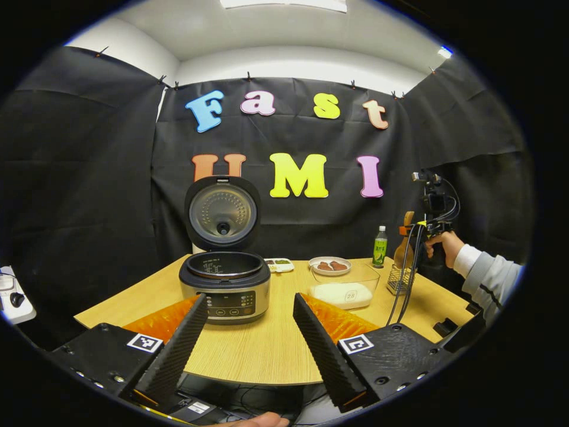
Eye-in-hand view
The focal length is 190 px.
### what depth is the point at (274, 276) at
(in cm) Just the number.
70.6

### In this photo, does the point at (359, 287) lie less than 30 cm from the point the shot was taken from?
Nope

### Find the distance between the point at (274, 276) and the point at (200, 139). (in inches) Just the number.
36.3

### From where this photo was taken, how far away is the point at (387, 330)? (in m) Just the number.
0.073

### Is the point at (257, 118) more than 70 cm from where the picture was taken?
Yep

